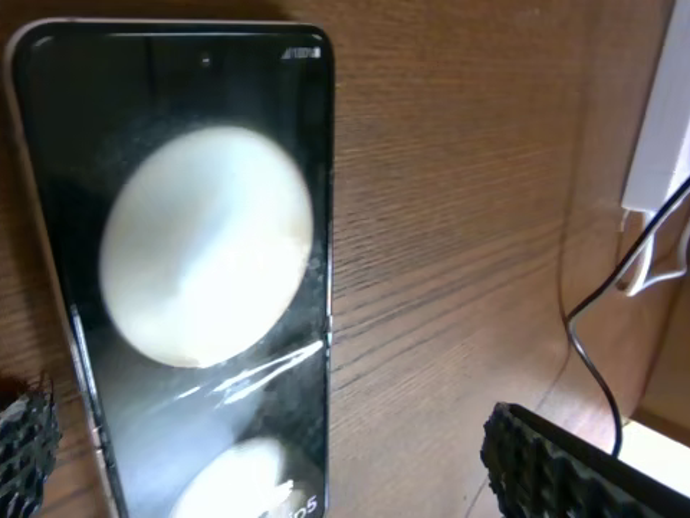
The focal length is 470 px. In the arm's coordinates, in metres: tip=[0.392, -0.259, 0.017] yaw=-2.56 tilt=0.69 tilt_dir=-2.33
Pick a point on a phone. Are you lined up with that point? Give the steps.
Phone: pixel (173, 112)
Going straight down, the gripper lands at: (212, 376)
Offset right in the image ≈ -0.010 m
Offset up in the image ≈ 0.060 m
Image right, in the arm's axes = (cos(yaw), sin(yaw)) = (cos(-2.56), sin(-2.56)) = (-0.836, -0.549)
Image up, in the arm's axes = (-sin(yaw), cos(yaw)) = (0.549, -0.836)
Move = offset right × image right + offset up × image up = -0.010 × (-0.836, -0.549) + 0.060 × (0.549, -0.836) = (0.041, -0.045) m
New position = tip + move = (0.392, -0.259) + (0.041, -0.045) = (0.433, -0.304) m
Distance to move = √(0.041² + (-0.045)²) = 0.061 m
Lined up (within 0.02 m)? 0.061 ≥ 0.02, so no
